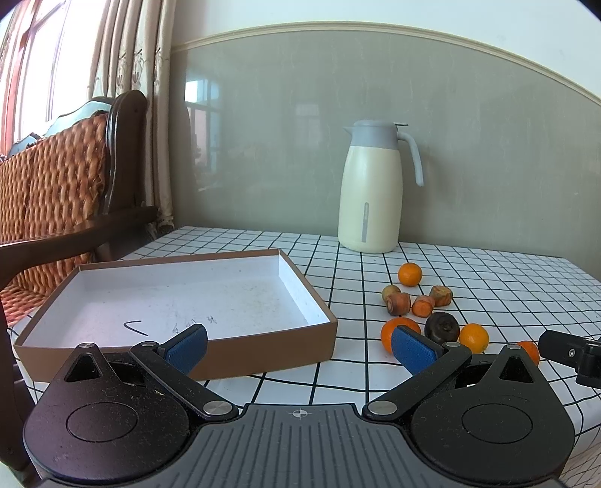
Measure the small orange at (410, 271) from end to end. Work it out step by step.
Physical size ≈ 3.7 cm
Opposite edges: (410, 262), (410, 286)
Size in pixels = 286 − 262 = 24 px
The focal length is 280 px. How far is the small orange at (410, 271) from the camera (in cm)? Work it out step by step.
Distance from the camera = focal length × physical size / size in pixels = 280 × 3.7 / 24 = 43.2 cm
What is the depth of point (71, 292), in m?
0.300
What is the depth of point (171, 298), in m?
0.356
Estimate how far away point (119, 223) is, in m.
0.544
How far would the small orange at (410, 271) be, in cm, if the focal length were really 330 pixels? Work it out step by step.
Distance from the camera = focal length × physical size / size in pixels = 330 × 3.7 / 24 = 50.9 cm
